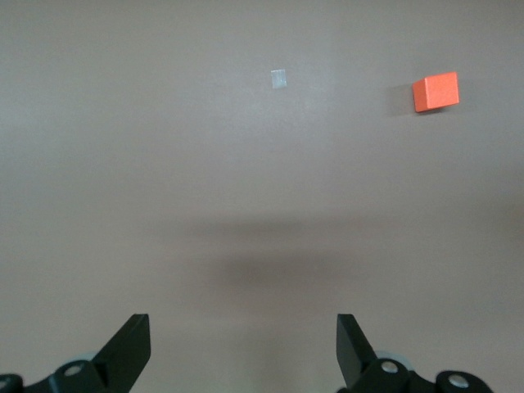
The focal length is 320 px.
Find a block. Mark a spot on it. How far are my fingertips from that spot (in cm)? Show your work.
Where the fingertips would meet: at (244, 320), depth: about 16.4 cm
Block: at (435, 92), depth: about 49.9 cm
Ahead = object depth - fingertip depth = 49.9 - 16.4 = 33.5 cm
Right of the fingertips: about 28.2 cm
Down from the fingertips: about -23.4 cm
Total distance = sqrt(ahead^2 + right^2 + down^2) = sqrt(33.5^2 + 28.2^2 + (-23.4)^2) = 49.6 cm
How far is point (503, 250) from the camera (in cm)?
57.3
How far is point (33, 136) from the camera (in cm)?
58.5
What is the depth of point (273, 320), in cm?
61.5
